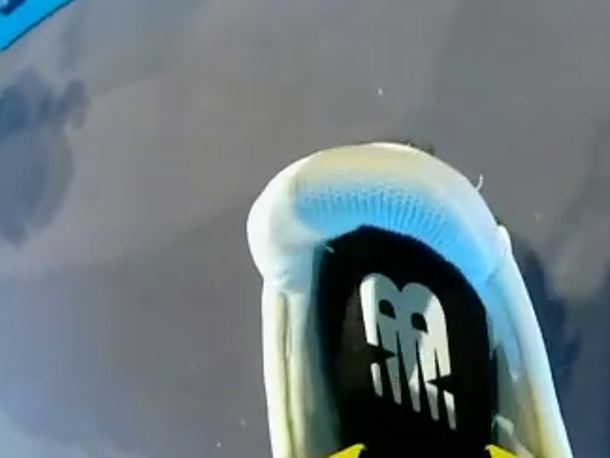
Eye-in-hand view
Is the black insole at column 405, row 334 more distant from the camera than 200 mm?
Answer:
nope
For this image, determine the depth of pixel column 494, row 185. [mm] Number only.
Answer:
167
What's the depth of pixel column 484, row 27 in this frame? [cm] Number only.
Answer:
18.1
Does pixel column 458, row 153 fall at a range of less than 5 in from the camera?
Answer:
nope
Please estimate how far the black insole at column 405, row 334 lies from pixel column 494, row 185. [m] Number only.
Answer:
0.085
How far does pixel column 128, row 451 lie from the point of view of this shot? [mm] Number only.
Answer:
209
